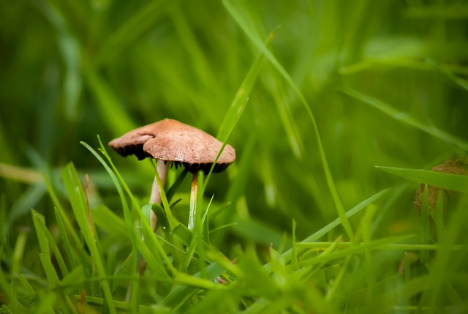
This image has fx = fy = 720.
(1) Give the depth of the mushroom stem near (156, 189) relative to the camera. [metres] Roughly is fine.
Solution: approximately 0.19 m
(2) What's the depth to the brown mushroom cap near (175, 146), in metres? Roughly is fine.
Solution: approximately 0.17 m
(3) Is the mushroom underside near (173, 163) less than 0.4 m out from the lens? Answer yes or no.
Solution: yes
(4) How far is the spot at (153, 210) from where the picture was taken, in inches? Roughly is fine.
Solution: approximately 7 in
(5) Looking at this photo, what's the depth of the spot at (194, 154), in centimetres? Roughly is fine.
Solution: approximately 17 cm
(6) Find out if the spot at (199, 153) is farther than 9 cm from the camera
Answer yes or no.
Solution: yes
